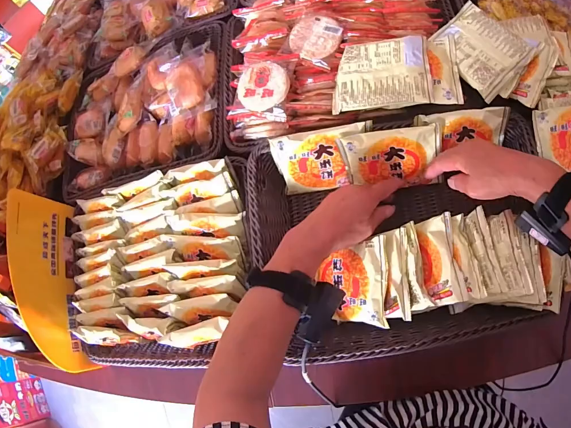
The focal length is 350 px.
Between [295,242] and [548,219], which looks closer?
[548,219]

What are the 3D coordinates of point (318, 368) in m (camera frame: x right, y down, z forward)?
(0.041, 0.236, 0.499)

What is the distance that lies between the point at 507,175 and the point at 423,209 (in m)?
0.19

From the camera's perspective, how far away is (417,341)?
0.38 metres

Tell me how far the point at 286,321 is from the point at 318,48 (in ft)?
1.22

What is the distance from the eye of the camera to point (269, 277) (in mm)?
348

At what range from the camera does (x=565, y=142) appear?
351 millimetres

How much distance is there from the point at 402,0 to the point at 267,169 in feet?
1.14

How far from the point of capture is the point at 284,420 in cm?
126.5

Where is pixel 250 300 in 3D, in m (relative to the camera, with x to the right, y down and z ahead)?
(-0.035, 0.079, 0.320)

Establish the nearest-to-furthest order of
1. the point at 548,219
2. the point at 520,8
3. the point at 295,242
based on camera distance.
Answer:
1. the point at 548,219
2. the point at 295,242
3. the point at 520,8

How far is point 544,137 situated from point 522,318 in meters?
0.25

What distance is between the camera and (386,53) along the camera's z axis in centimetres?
41.4

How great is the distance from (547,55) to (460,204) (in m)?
0.26

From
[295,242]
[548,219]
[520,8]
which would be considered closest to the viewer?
[548,219]

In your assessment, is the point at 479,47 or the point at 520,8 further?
the point at 520,8

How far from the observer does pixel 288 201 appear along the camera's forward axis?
0.51m

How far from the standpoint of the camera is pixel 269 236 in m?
0.46

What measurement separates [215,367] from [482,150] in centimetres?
33.7

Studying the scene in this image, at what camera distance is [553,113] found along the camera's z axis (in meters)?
0.35

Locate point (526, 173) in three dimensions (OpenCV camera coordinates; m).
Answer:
(0.223, -0.040, 0.272)

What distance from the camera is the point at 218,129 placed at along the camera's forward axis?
531mm
